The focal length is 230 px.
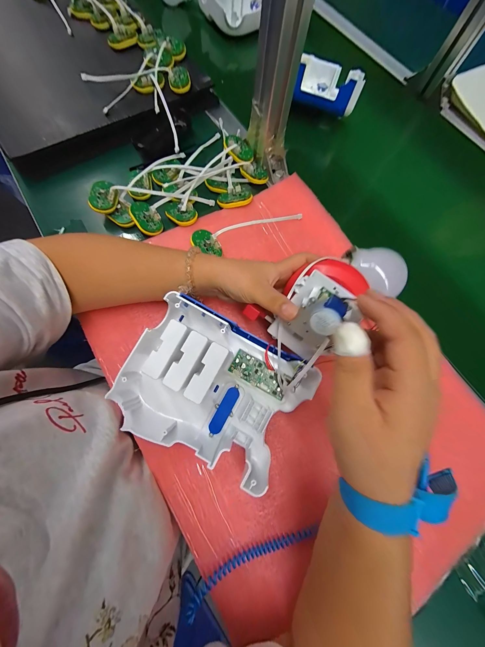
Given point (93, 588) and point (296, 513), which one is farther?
point (296, 513)

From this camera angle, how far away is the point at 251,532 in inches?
9.26

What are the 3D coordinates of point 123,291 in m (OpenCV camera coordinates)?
(-0.147, -0.040, 0.280)

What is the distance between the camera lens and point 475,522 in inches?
9.85

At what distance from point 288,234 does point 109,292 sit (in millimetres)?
277

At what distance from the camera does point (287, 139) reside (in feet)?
1.553

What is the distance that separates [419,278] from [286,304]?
37.91 inches

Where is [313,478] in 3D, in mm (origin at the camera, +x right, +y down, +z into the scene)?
(77, 169, 248)

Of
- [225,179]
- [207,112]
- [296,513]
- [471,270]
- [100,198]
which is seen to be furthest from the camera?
[471,270]

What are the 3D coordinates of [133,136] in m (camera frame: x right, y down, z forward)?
(-0.188, -0.321, 0.389)

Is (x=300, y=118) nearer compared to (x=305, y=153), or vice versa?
(x=300, y=118)

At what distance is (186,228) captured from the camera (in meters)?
0.343

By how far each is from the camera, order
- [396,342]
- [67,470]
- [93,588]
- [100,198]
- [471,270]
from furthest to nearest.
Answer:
[471,270] > [100,198] > [67,470] > [93,588] > [396,342]

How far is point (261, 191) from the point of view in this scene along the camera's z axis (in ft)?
1.216

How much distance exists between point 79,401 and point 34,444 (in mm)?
53

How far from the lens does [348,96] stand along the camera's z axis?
0.390 metres

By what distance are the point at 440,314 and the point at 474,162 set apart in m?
0.483

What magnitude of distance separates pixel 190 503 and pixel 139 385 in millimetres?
136

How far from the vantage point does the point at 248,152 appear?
37.5cm

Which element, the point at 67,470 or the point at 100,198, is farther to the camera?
the point at 100,198

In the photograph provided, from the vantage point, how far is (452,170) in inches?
27.78

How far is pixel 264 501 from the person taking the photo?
244 millimetres

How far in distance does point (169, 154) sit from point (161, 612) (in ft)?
1.801
